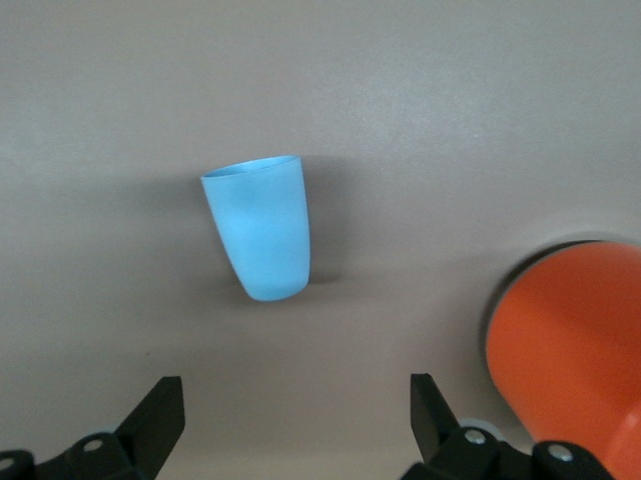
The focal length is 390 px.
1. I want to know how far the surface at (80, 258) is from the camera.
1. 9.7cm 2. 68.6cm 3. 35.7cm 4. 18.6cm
3
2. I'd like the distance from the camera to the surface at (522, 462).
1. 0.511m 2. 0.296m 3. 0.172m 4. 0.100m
4
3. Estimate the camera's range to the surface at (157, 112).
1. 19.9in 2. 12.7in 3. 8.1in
2
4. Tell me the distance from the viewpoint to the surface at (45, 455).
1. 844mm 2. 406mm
2
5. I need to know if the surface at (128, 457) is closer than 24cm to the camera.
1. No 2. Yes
2
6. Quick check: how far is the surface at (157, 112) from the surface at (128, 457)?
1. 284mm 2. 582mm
1
